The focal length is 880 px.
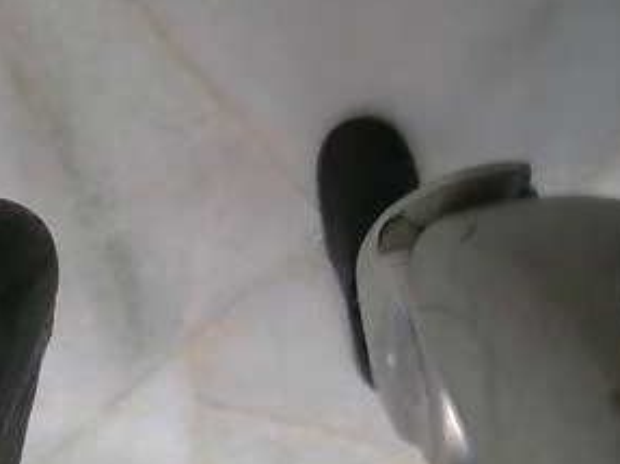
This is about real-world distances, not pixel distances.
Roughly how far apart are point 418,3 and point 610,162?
17.0 cm

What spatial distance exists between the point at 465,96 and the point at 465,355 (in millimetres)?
421

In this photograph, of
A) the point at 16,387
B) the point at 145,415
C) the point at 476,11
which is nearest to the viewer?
the point at 16,387

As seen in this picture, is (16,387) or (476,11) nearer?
(16,387)

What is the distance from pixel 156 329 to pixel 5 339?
552 mm

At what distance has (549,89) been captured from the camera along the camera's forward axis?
59.4cm

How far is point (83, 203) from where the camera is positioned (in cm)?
60.9

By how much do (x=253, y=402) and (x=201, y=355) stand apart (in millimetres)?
50

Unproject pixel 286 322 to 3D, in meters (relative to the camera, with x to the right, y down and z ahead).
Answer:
(-0.017, 0.063, 0.620)

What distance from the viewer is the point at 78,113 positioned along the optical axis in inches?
23.51

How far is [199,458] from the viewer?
2.099 feet

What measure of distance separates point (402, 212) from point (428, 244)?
0.057 m

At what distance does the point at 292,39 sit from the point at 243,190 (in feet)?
0.354

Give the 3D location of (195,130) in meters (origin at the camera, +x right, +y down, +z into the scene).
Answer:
(-0.078, -0.070, 0.598)

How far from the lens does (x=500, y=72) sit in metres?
0.592

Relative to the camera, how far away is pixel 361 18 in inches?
22.99

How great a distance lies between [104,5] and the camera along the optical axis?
22.96 inches

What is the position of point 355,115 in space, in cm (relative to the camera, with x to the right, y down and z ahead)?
(3.0, -7.9, 59.4)

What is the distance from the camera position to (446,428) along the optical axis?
259 mm

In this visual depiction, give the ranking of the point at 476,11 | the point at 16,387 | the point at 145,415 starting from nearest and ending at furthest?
the point at 16,387 → the point at 476,11 → the point at 145,415

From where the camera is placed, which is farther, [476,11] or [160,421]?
[160,421]

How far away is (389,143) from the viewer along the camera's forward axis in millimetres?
590
